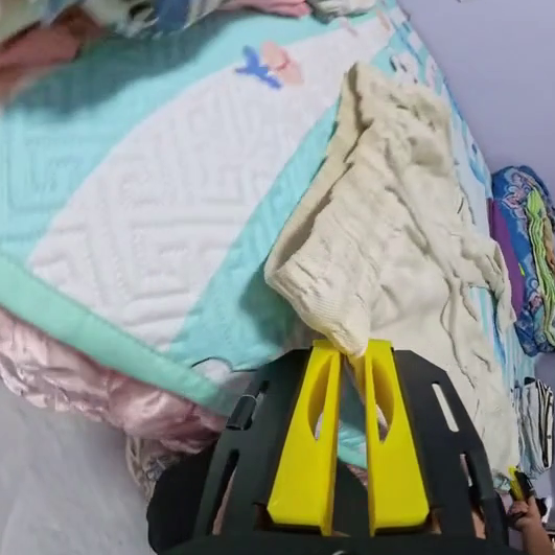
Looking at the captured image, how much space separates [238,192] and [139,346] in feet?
0.32

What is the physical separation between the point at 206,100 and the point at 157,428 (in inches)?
8.87

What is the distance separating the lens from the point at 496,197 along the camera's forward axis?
4.112 ft

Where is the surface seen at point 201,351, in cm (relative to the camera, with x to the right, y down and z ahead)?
(-4.2, 3.7, 15.3)

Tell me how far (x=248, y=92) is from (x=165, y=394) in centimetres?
20.6

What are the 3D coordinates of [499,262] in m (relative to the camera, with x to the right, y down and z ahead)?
(0.598, -0.068, 0.657)

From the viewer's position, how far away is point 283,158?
0.20 meters

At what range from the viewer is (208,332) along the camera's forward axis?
15.4cm

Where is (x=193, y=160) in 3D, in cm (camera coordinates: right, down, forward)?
(-4.7, -6.3, 15.5)

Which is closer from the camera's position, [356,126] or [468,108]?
[356,126]

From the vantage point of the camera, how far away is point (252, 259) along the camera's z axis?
17.0cm

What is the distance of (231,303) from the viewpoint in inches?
6.36

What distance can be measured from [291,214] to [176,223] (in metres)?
0.08

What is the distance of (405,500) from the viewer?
50mm

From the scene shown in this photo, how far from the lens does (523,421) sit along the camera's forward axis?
2.410 feet

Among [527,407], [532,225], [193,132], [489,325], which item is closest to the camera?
[193,132]

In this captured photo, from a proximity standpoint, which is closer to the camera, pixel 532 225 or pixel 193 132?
pixel 193 132

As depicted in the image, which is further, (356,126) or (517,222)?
(517,222)

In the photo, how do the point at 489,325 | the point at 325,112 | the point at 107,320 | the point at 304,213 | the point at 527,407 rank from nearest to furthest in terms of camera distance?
the point at 107,320 < the point at 304,213 < the point at 325,112 < the point at 489,325 < the point at 527,407

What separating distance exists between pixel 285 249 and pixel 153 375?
0.10 m

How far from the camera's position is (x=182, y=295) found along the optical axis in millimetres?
146

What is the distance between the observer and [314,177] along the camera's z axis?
0.719 feet

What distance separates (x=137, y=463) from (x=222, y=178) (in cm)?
59.9
